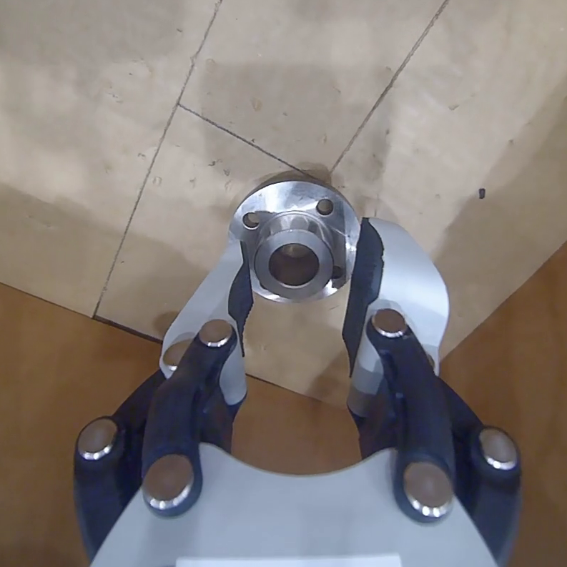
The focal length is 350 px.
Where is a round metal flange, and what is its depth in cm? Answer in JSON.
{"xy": [298, 229], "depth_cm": 12.8}
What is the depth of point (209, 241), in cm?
14.4
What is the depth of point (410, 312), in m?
0.10
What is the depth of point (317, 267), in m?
0.13
